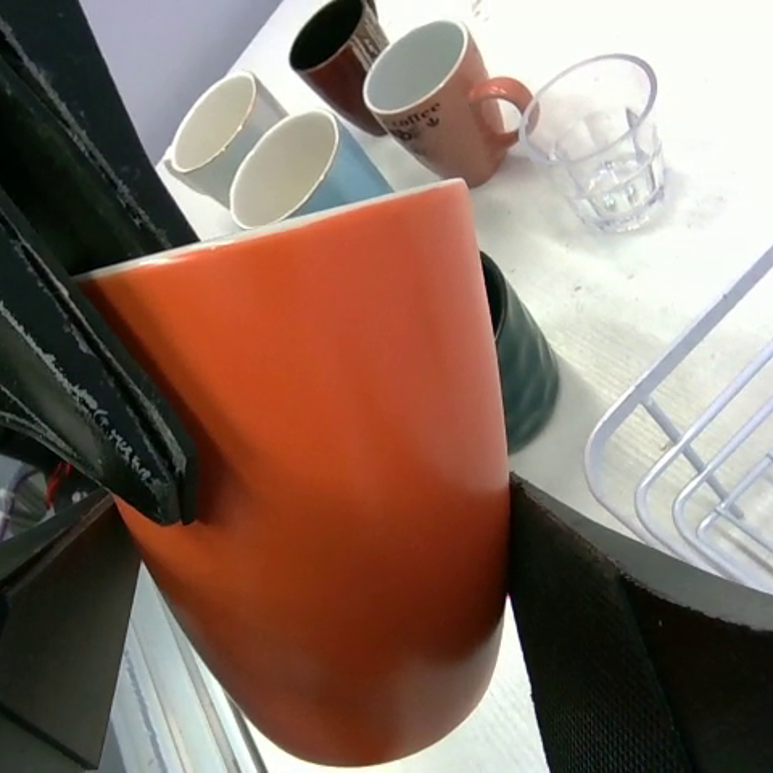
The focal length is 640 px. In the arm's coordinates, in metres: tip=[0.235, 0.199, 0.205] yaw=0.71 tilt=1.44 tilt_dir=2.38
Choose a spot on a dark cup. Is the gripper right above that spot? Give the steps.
Dark cup: pixel (334, 52)
Spot straight below the gripper: (317, 472)
Gap right in the picture: about -0.073 m, after correcting for the viewing angle (in raw pixels, the point is right of the landing spot)
Gap up in the picture: about 0.389 m
Picture right, in the arm's axes = (cos(yaw), sin(yaw)) = (cos(0.71), sin(0.71)) = (0.758, 0.652)
Picture up, in the arm's axes = (-sin(yaw), cos(yaw)) = (-0.652, 0.758)
Move = gap right * picture right + gap up * picture up = -0.073 * (0.758, 0.652) + 0.389 * (-0.652, 0.758) = (-0.309, 0.247) m
Goal = tip + move = (0.235, 0.199) + (-0.309, 0.247) = (-0.074, 0.446) m
Distance to move = sqrt((-0.309)^2 + 0.247^2) = 0.396 m
Lined up (within 0.02 m)? 0.396 >= 0.02, so no
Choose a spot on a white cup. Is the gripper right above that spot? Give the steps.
White cup: pixel (234, 113)
Spot straight below the gripper: (317, 472)
Gap right in the picture: about -0.137 m
Gap up in the picture: about 0.334 m
Picture right, in the arm's axes = (cos(yaw), sin(yaw)) = (cos(0.71), sin(0.71)) = (0.758, 0.652)
Picture up, in the arm's axes = (-sin(yaw), cos(yaw)) = (-0.652, 0.758)
Move = gap right * picture right + gap up * picture up = -0.137 * (0.758, 0.652) + 0.334 * (-0.652, 0.758) = (-0.322, 0.164) m
Goal = tip + move = (0.235, 0.199) + (-0.322, 0.164) = (-0.087, 0.363) m
Distance to move = sqrt((-0.322)^2 + 0.164^2) = 0.361 m
Lined up (within 0.02 m)? 0.361 >= 0.02, so no
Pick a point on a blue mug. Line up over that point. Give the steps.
Blue mug: pixel (305, 168)
Spot straight below the gripper: (317, 472)
Gap right in the picture: about -0.082 m
Gap up in the picture: about 0.253 m
Picture right, in the arm's axes = (cos(yaw), sin(yaw)) = (cos(0.71), sin(0.71)) = (0.758, 0.652)
Picture up, in the arm's axes = (-sin(yaw), cos(yaw)) = (-0.652, 0.758)
Move = gap right * picture right + gap up * picture up = -0.082 * (0.758, 0.652) + 0.253 * (-0.652, 0.758) = (-0.227, 0.138) m
Goal = tip + move = (0.235, 0.199) + (-0.227, 0.138) = (0.008, 0.337) m
Distance to move = sqrt((-0.227)^2 + 0.138^2) = 0.266 m
Lined up before the move (within 0.02 m)? 0.266 >= 0.02, so no
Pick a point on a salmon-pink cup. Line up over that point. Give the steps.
Salmon-pink cup: pixel (434, 55)
Spot straight below the gripper: (317, 472)
Gap right in the picture: about 0.002 m
Gap up in the picture: about 0.308 m
Picture right, in the arm's axes = (cos(yaw), sin(yaw)) = (cos(0.71), sin(0.71)) = (0.758, 0.652)
Picture up, in the arm's axes = (-sin(yaw), cos(yaw)) = (-0.652, 0.758)
Move = gap right * picture right + gap up * picture up = 0.002 * (0.758, 0.652) + 0.308 * (-0.652, 0.758) = (-0.199, 0.235) m
Goal = tip + move = (0.235, 0.199) + (-0.199, 0.235) = (0.036, 0.434) m
Distance to move = sqrt((-0.199)^2 + 0.235^2) = 0.308 m
Lined up before the move (within 0.02 m)? 0.308 >= 0.02, so no
